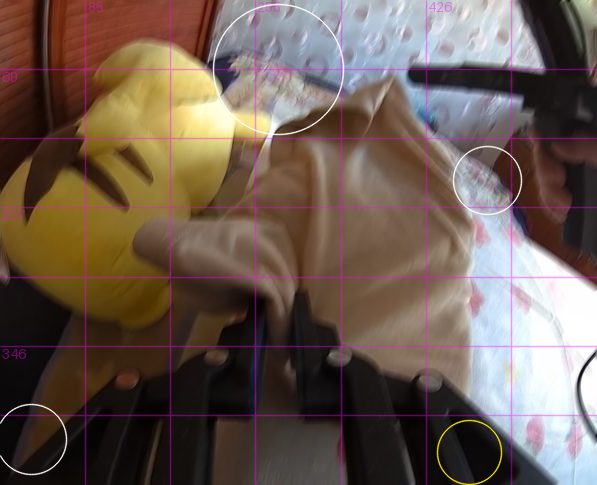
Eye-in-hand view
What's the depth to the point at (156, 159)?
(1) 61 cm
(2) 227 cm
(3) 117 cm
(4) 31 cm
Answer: 4
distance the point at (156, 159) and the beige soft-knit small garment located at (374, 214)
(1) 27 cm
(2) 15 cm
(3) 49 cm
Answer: 1
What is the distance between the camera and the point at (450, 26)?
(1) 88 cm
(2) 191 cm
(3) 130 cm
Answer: 3
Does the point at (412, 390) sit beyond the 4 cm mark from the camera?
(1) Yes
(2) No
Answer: 1
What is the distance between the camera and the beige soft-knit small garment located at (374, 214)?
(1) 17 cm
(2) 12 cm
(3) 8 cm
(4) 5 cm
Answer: 1
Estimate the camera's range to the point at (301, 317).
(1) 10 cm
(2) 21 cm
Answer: 1
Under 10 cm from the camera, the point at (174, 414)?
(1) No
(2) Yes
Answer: 2
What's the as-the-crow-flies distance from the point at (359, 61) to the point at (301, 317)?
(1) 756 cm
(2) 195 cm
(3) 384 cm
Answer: 2
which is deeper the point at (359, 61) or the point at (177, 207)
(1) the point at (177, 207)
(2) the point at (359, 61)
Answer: 2
